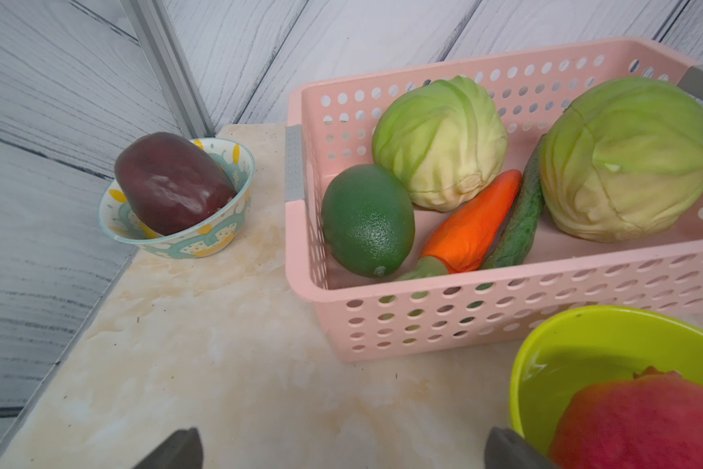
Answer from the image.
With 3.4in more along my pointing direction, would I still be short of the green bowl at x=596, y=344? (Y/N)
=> N
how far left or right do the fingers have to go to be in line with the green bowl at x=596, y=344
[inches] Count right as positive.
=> +5.0
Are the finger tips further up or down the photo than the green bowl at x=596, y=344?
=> down
